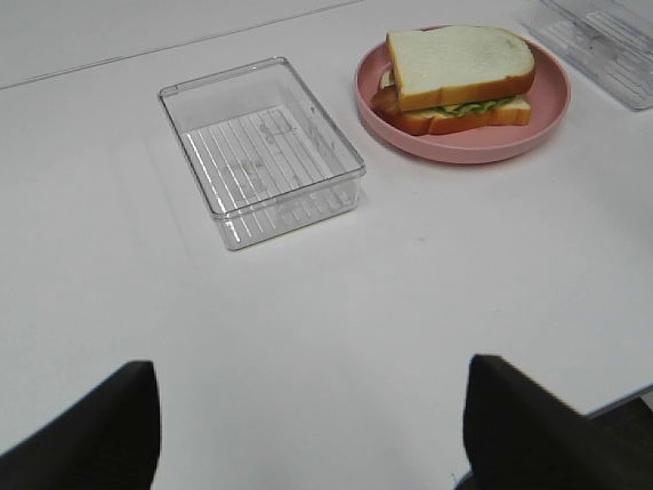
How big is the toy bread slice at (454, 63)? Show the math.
Real size ≈ 13.2 cm
Edges: (394, 72), (531, 53)
Size in pixels = √((531 − 394)² + (72 − 53)²) = 138 px
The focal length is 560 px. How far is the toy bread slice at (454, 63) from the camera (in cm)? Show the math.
Depth = focal length × real size ÷ size in pixels = 560 × 13.2 ÷ 138 = 53.6 cm
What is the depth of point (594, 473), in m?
0.075
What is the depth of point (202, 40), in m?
0.691
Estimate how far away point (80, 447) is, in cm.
8.3
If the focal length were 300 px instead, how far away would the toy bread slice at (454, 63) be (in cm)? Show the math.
Depth = focal length × real size ÷ size in pixels = 300 × 13.2 ÷ 138 = 28.7 cm
